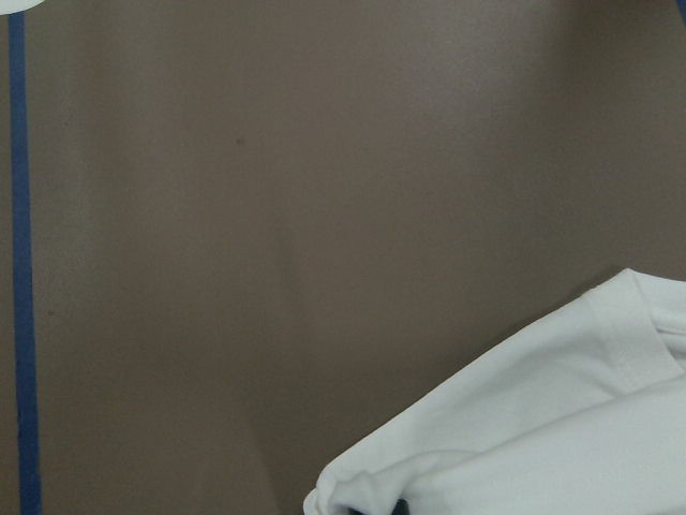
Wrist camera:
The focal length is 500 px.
The estimated depth of the surface at x=532, y=246 from the camera is 0.262 metres.
Of the surface at x=521, y=304 and the surface at x=569, y=52, the camera is farther from the surface at x=569, y=52.
Relative to the camera, the surface at x=449, y=141 sits at a depth of 0.279 metres.
The picture puts the surface at x=13, y=130 at a depth of 0.284 metres.
The depth at the surface at x=6, y=340 is 0.252 metres.
The distance from the camera to the surface at x=170, y=37 comes out to 0.300 metres.
